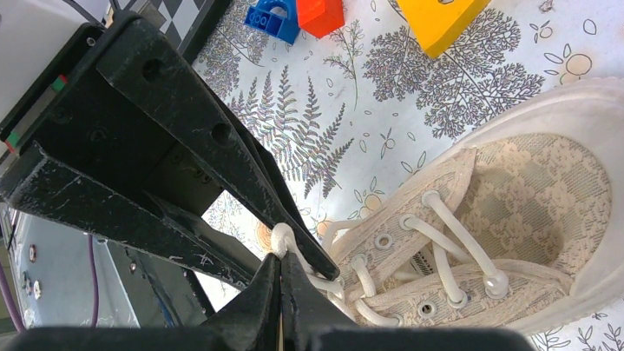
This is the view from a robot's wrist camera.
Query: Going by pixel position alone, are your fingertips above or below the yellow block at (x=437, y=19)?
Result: In the picture, the fingertips are below the yellow block at (x=437, y=19).
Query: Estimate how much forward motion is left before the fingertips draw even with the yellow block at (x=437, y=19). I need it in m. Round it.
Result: Projected onto the approach axis, the distance from the fingertips to the yellow block at (x=437, y=19) comes to 0.15m.
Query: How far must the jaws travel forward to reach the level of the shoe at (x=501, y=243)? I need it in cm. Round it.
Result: The approach-axis offset between the TCP and the shoe at (x=501, y=243) is 2cm.
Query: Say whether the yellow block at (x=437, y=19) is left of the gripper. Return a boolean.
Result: False
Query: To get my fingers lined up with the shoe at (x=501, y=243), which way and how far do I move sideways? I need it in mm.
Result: The lateral shift required before the jaws line up with the shoe at (x=501, y=243) is 106mm to the right.
